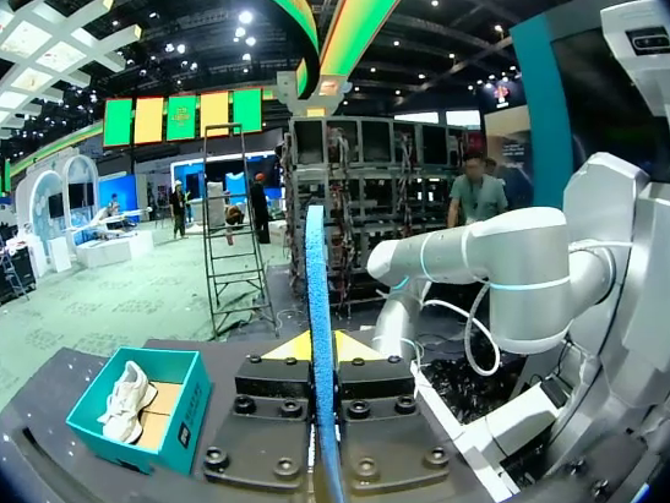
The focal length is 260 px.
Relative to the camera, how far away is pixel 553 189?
1.640 m

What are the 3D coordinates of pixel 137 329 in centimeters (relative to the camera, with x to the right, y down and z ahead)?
(-218.6, 90.3, 217.5)

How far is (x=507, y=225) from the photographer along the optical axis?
0.257 metres

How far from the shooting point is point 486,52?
13.455 ft

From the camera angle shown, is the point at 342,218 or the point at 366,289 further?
the point at 366,289

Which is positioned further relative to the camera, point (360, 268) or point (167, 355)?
point (360, 268)

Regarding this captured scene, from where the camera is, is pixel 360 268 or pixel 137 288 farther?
pixel 137 288

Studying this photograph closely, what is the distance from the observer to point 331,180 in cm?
216.5

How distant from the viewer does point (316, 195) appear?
2.264 metres

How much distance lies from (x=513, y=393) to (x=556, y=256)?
134.2 centimetres

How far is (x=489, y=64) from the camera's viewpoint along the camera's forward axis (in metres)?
4.554

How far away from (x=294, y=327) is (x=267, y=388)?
249.2cm

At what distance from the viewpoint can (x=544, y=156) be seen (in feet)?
5.501

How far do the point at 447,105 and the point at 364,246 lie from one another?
6122 mm

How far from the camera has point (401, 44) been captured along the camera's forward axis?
15.046ft

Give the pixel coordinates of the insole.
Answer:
(316, 313)

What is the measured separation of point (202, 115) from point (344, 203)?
5483 mm

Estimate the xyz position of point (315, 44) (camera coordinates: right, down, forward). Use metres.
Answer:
(-0.417, -4.271, 4.108)
